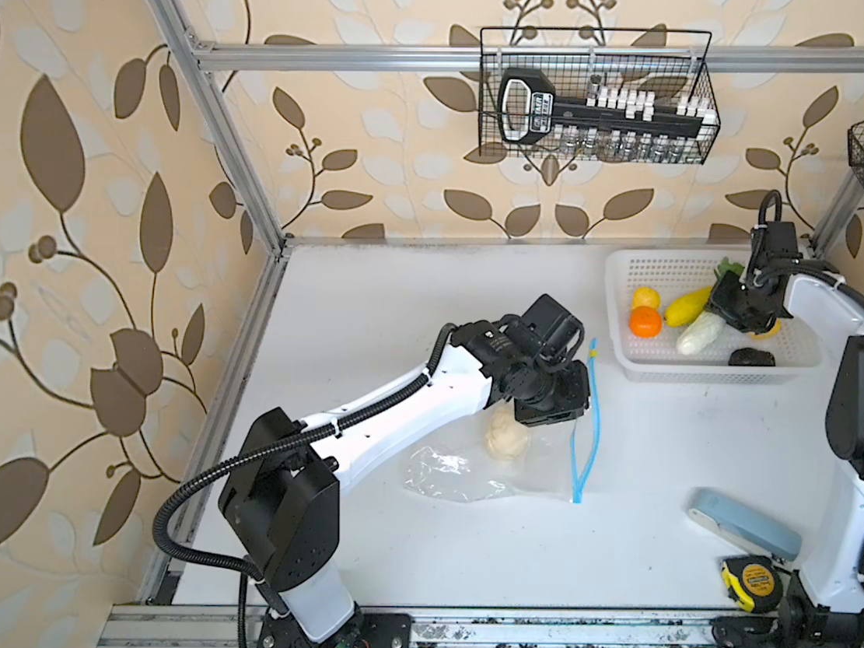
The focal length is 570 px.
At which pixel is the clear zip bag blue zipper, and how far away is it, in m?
(498, 453), 0.893 m
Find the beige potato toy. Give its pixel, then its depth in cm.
(507, 439), 88.4 cm
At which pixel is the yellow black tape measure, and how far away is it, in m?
(754, 583), 0.779 m
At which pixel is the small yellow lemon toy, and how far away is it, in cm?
(645, 296), 107.8 cm
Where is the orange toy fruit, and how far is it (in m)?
(644, 321), 1.050 m
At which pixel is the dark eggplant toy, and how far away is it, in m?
(745, 356), 0.983 m
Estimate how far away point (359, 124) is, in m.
1.043
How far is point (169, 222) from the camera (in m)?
0.917
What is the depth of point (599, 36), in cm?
92.3
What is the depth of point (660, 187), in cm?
116.6
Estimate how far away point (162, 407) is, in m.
0.895
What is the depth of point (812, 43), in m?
0.930
